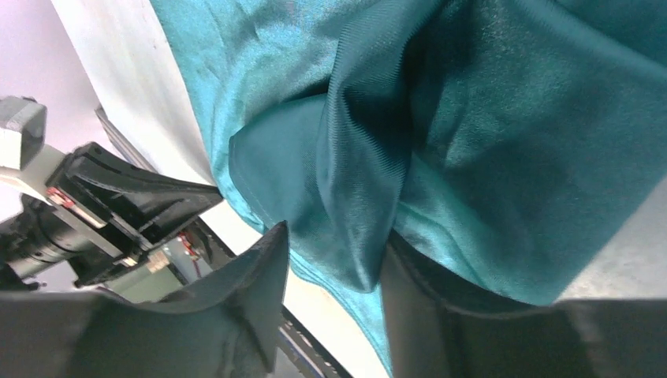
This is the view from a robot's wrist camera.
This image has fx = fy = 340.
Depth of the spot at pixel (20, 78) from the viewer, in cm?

Close to 56.1 cm.

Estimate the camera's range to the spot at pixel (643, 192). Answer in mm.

Roughly 86 mm from the viewpoint.

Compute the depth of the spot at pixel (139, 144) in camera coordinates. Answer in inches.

It's roughly 20.3 in from the lens.

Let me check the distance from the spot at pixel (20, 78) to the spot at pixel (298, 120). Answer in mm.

Just about 668 mm.

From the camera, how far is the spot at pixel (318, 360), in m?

I'd say 0.391 m.

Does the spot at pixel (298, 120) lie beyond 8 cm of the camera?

yes

